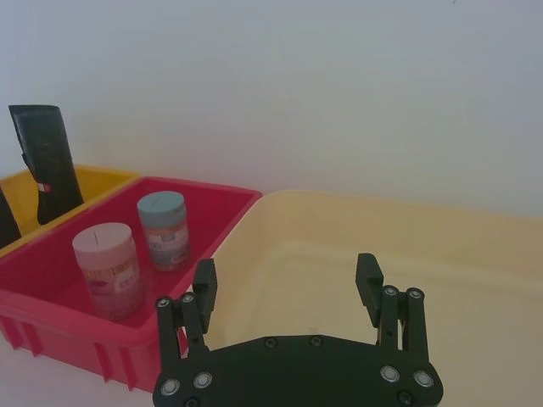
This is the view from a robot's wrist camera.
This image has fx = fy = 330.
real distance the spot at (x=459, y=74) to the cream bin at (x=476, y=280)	21.5 cm
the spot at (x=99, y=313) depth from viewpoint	30.8 cm
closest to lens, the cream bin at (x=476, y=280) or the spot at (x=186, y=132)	the cream bin at (x=476, y=280)
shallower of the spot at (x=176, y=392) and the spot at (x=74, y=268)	the spot at (x=176, y=392)
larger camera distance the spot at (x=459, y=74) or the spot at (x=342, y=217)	the spot at (x=342, y=217)
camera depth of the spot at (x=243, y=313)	32.4 cm
